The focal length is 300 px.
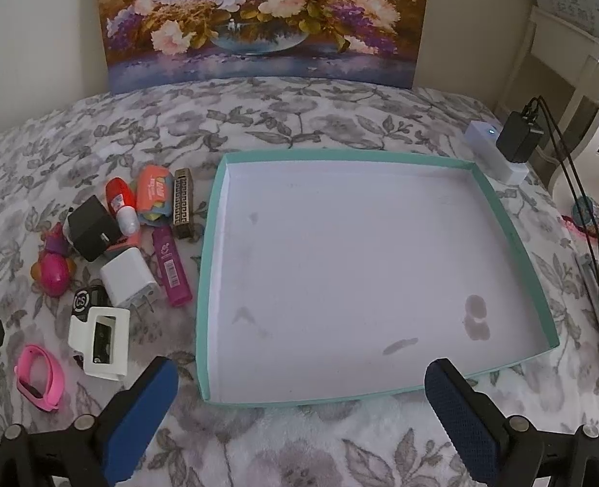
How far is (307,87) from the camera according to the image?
0.45m

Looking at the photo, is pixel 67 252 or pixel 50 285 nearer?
pixel 50 285

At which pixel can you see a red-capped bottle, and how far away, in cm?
[122,202], 23.6 cm

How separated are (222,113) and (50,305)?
0.34 meters

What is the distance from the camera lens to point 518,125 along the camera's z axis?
0.963 ft

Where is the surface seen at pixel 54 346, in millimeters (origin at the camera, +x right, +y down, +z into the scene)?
(-223, 86, 190)

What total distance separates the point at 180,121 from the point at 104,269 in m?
0.26

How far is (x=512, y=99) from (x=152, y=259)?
757 millimetres

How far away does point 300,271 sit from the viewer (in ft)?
0.80

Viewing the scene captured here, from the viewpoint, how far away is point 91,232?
209 mm

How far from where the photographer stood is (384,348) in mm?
206

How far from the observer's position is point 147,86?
18.77 inches

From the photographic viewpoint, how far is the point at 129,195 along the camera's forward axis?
248mm

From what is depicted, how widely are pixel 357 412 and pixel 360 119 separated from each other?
0.36m

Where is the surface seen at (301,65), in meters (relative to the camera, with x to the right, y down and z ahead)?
(0.004, -0.320, 0.466)

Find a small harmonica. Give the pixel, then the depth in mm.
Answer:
(183, 202), 263 mm

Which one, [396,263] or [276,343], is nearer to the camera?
[276,343]

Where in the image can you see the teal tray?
(514, 233)

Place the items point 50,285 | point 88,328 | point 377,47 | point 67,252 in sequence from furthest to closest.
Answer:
1. point 377,47
2. point 67,252
3. point 50,285
4. point 88,328

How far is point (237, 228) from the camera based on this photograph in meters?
0.27
